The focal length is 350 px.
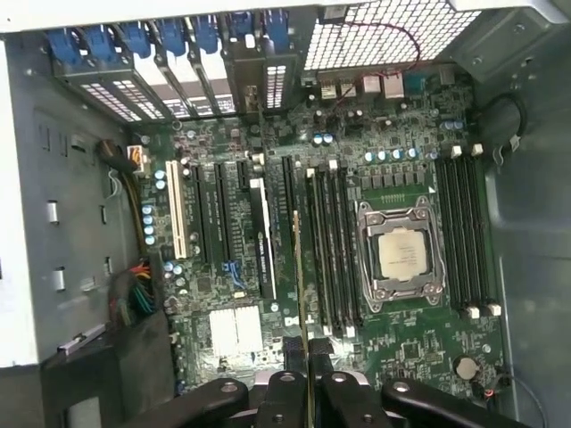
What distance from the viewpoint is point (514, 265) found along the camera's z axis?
30.9 cm

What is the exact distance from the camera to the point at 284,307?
32.4cm

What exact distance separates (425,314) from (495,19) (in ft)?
0.798

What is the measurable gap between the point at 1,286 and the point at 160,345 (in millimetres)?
126

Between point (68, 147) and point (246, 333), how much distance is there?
7.92 inches

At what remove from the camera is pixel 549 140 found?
10.13 inches

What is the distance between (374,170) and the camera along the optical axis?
1.077 ft

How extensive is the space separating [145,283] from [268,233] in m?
0.120

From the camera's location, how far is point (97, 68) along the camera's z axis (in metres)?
0.211

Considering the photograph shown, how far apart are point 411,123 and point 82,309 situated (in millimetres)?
308

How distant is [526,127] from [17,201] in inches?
13.67

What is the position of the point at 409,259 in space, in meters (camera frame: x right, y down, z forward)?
(0.113, 0.037, 0.323)

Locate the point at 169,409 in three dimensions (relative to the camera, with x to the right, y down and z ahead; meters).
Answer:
(-0.030, 0.051, 0.092)

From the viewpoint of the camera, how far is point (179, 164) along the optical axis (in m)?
0.314

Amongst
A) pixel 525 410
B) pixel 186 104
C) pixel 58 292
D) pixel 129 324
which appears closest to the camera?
pixel 58 292

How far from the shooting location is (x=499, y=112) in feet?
0.997

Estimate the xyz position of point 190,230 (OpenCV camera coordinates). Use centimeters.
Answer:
(-8.6, 1.1, 31.9)

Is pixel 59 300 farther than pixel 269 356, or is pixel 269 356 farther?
pixel 269 356

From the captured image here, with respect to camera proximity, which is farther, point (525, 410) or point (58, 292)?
point (525, 410)

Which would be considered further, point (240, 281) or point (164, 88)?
point (240, 281)

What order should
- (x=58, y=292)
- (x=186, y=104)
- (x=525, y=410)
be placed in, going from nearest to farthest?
(x=58, y=292) < (x=186, y=104) < (x=525, y=410)

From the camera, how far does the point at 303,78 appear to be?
0.302m

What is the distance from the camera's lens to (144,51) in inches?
8.11
